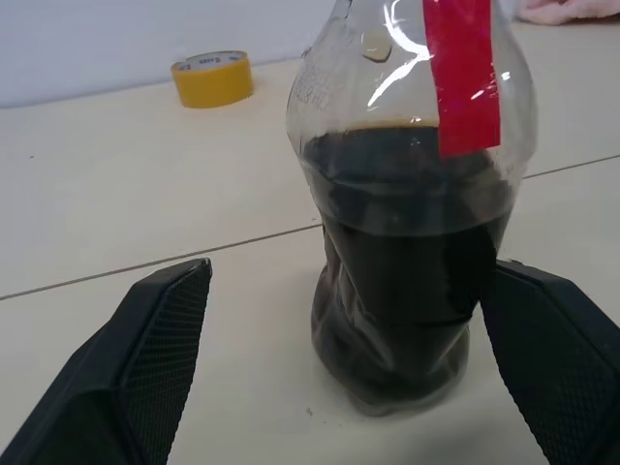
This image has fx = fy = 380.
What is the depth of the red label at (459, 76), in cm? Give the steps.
Real size ≈ 1.0 cm
Endpoints: (434, 78), (494, 74)
Size in pixels = sqrt((494 - 434)^2 + (78 - 74)^2) = 60 px
Depth = focal length * real size / size in pixels = 380 * 1.0 / 60 = 6.3 cm
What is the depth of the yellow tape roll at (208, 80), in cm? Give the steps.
Real size ≈ 8.3 cm
Endpoints: (176, 87), (250, 72)
Size in pixels = sqrt((250 - 176)^2 + (87 - 72)^2) = 76 px
Depth = focal length * real size / size in pixels = 380 * 8.3 / 76 = 41.5 cm
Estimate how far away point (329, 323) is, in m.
0.125
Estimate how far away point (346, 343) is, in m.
0.118
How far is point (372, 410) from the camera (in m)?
0.125
